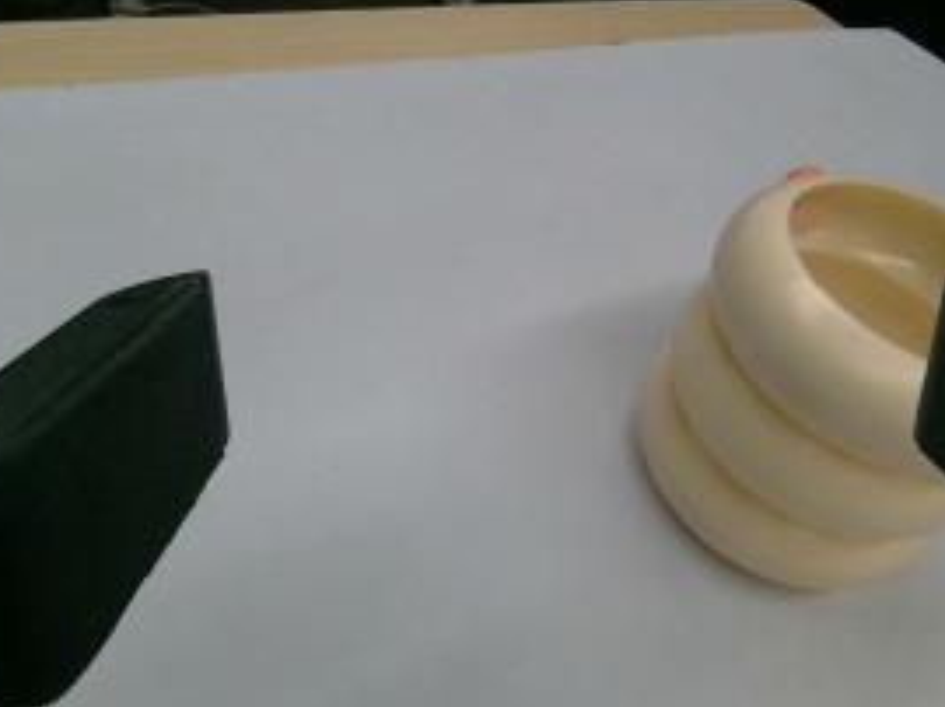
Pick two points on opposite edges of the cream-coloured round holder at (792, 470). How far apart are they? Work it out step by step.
Physical size ≈ 12.8 cm
Edges: (763, 576), (897, 185)
Size in pixels = sqrt((897 - 763)^2 + (576 - 185)^2) = 413 px
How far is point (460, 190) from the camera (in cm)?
35.0
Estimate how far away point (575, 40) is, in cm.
52.4
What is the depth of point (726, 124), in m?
0.45
